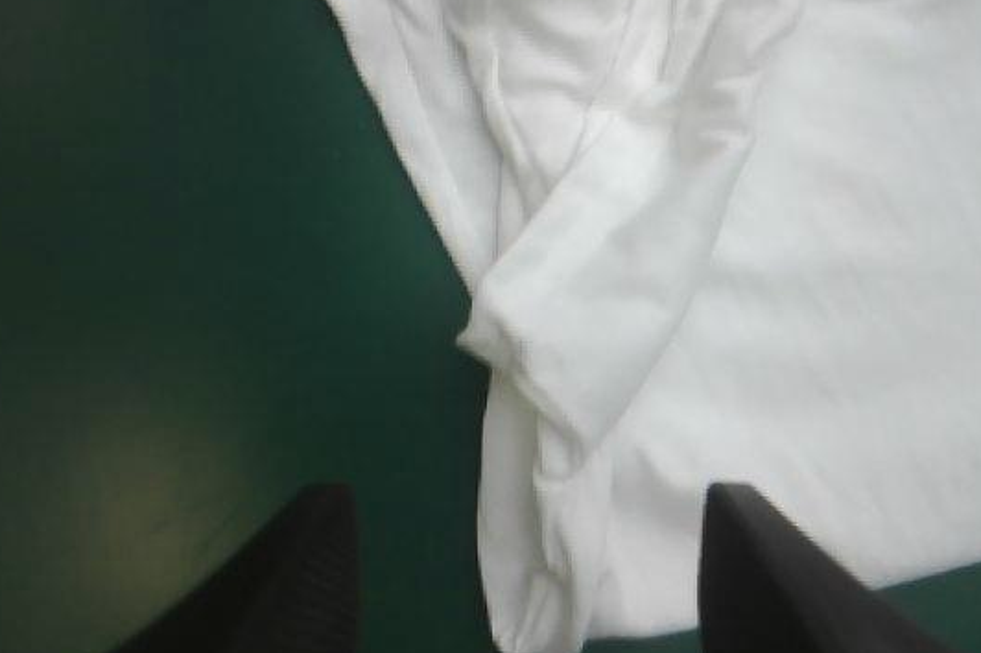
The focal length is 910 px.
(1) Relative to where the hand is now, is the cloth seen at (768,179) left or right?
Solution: right
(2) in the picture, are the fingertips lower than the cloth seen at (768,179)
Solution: yes
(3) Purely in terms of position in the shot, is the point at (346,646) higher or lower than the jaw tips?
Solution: lower
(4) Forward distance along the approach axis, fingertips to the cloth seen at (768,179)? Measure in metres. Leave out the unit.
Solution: 0.191
